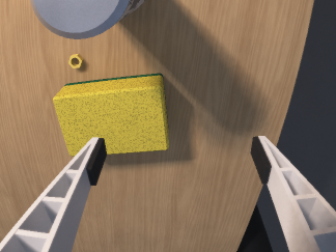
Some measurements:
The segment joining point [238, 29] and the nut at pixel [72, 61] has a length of 16.7 centimeters.
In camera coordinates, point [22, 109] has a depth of 28.8 centimeters.
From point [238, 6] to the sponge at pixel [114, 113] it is 15.3 centimeters.
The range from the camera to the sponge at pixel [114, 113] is 24.9 centimeters.
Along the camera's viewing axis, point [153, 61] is 26.4 centimeters out.
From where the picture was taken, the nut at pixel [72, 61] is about 25.9 centimeters away.
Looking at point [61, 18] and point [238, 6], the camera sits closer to point [61, 18].
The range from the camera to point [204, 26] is 24.6 centimeters.
